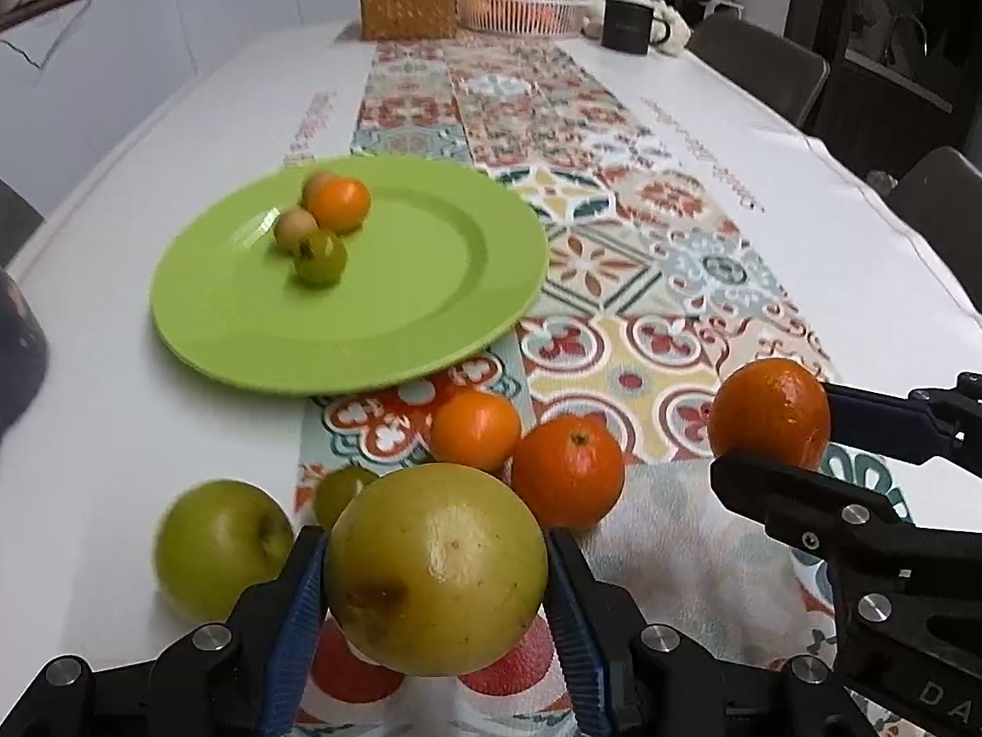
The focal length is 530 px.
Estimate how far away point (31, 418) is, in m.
0.226
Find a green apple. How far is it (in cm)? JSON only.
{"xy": [219, 547], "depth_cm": 13.9}
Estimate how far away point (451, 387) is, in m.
0.233
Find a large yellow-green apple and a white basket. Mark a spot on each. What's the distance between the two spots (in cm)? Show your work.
Large yellow-green apple: pixel (437, 570), depth ≈ 9.0 cm
White basket: pixel (518, 9), depth ≈ 68.9 cm
Difference across the image ≈ 70.5 cm
Depth difference = 68.9 - 9.0 = 59.9 cm
Total distance = sqrt(difference across the image^2 + depth difference^2) = sqrt(70.5^2 + 59.9^2) = 92.5 cm
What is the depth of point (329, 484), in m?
0.175
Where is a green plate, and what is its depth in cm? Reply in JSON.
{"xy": [424, 304], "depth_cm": 25.9}
